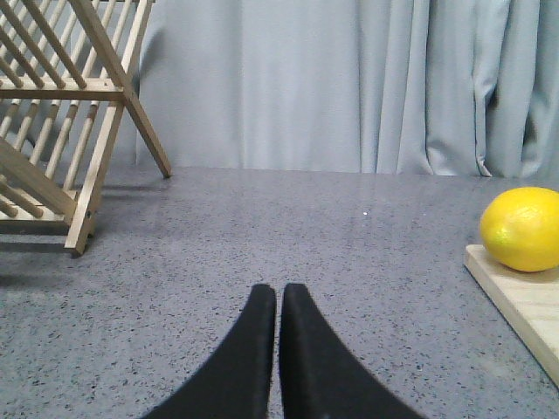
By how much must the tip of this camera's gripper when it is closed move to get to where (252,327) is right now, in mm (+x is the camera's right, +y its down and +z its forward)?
(-5, -5, -28)

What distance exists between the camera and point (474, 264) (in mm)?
364

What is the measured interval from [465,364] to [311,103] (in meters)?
0.488

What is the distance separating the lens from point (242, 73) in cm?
68.2

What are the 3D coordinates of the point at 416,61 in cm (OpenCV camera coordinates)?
(20.1, -19.3, 64.1)

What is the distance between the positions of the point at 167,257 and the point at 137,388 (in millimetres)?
167

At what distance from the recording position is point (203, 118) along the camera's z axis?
69.6 cm

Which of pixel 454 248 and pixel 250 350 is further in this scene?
pixel 454 248

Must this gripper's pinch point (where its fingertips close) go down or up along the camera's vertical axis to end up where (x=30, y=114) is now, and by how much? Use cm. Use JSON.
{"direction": "up", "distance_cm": 11.8}

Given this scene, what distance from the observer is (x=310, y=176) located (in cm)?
67.9

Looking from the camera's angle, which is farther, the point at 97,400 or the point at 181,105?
the point at 181,105

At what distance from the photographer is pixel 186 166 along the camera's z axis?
0.722m

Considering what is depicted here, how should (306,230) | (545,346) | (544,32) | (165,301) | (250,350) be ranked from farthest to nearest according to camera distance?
(544,32) → (306,230) → (165,301) → (545,346) → (250,350)

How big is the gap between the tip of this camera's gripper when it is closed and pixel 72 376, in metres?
0.192

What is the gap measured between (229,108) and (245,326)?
630 mm

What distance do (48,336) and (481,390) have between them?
26.8 centimetres

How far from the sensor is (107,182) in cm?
62.4

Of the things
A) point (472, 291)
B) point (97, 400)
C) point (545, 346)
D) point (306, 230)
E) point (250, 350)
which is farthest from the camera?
point (306, 230)

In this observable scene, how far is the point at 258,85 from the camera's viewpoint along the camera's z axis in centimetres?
68.9

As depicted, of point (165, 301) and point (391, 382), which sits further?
point (165, 301)

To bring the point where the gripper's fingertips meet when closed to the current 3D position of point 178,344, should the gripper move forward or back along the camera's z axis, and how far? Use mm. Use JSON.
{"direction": "forward", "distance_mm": 162}

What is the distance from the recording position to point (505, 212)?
327 mm

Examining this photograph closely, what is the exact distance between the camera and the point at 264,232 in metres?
0.457

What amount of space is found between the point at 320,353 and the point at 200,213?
1.452 ft

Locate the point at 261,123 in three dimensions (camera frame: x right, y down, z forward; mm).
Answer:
(-30, -112, 705)

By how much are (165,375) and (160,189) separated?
1.223ft

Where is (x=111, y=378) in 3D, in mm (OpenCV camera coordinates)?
(-96, 106, 248)
